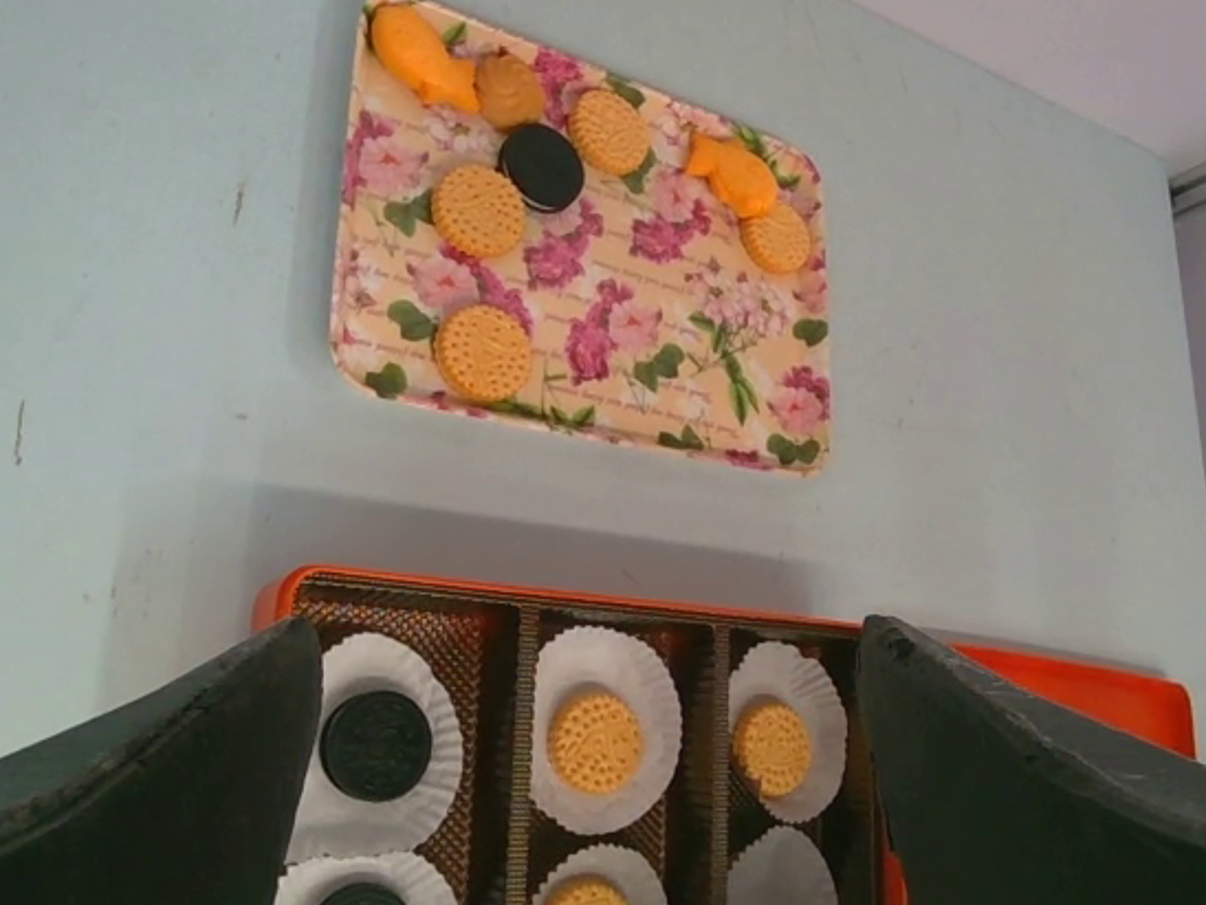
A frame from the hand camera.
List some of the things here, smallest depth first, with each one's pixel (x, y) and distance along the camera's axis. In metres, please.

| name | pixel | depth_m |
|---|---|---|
| white paper liner | [329, 822] | 0.389 |
| black cookie | [377, 745] | 0.402 |
| yellow round cookie | [595, 740] | 0.452 |
| white paper liner | [575, 659] | 0.455 |
| yellow round cookie | [483, 353] | 0.459 |
| orange toy | [403, 40] | 0.464 |
| yellow round cookie | [474, 205] | 0.470 |
| yellow round cookie | [511, 95] | 0.493 |
| black cookie | [542, 161] | 0.494 |
| yellow round cookie | [771, 743] | 0.495 |
| white paper liner | [773, 670] | 0.498 |
| yellow round cookie | [610, 135] | 0.522 |
| floral tray | [650, 322] | 0.525 |
| orange toy | [736, 175] | 0.556 |
| yellow round cookie | [780, 241] | 0.572 |

